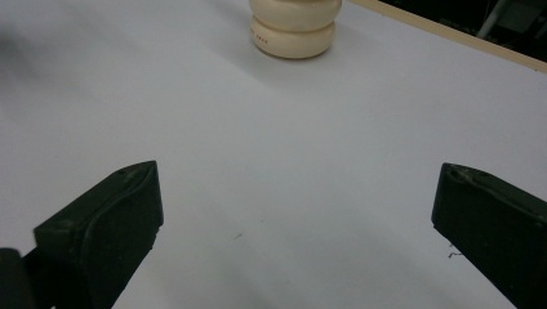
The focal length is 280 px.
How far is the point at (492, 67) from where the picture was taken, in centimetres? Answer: About 32.8 cm
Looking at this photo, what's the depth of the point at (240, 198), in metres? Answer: About 0.202 m
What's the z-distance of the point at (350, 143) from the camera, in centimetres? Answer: About 24.1 cm
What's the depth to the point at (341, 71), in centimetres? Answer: About 31.2 cm
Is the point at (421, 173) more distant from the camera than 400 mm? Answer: Nope
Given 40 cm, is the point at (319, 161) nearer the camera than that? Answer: Yep
